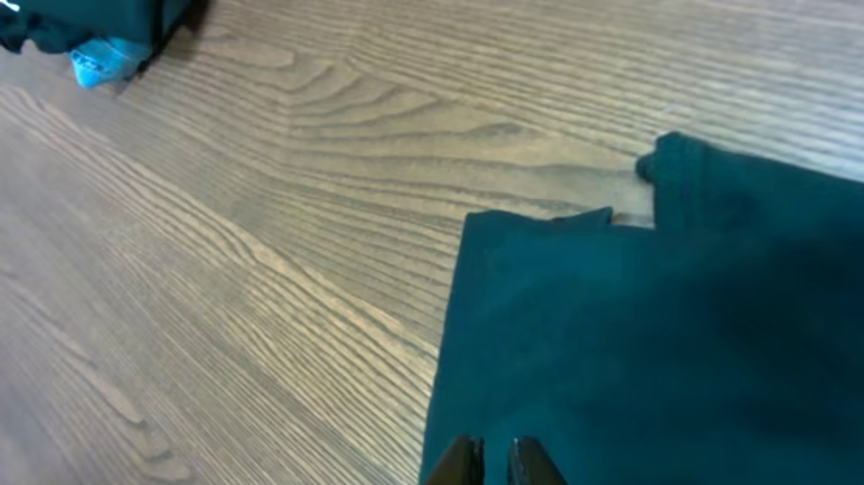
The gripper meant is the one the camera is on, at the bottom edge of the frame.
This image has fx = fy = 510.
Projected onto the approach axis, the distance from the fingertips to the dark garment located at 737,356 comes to 0.082 meters.
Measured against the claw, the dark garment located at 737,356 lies right.
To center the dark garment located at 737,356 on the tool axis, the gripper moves 0.087 meters to the right and 0.030 meters down.
